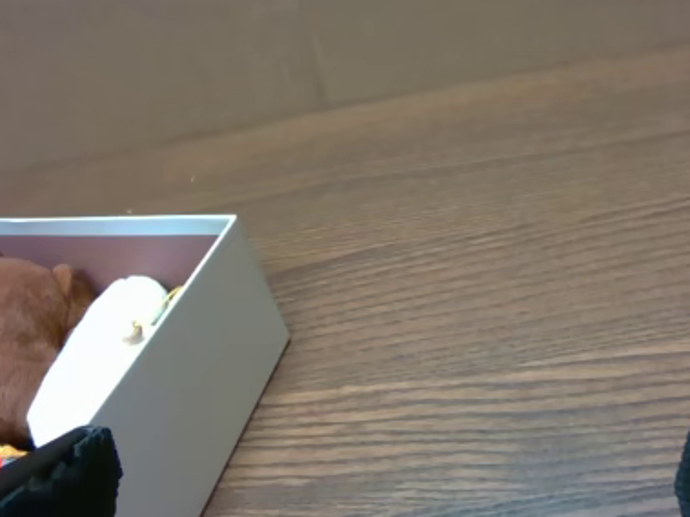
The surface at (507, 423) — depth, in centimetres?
28.1 cm or so.
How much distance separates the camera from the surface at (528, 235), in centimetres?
The depth is 38.4 cm.
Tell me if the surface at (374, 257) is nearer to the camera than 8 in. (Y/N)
N
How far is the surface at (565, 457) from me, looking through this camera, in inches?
The surface at (565, 457) sits about 10.2 in away.
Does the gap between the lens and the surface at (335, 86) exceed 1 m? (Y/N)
N
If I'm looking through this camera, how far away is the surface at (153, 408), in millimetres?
It's roughly 251 mm from the lens.
